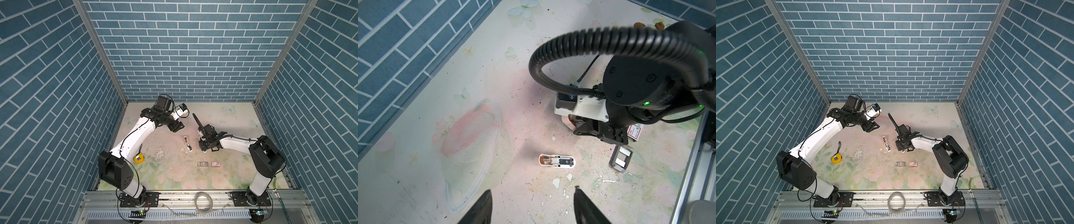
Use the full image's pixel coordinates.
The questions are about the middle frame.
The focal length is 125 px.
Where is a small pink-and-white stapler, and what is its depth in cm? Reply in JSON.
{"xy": [557, 162], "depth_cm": 29.8}
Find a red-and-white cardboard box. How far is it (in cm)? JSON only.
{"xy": [634, 132], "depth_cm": 31.5}
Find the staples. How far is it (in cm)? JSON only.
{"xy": [621, 159], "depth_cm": 30.9}
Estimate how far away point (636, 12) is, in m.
0.43
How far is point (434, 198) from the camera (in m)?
0.30
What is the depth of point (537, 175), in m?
0.31
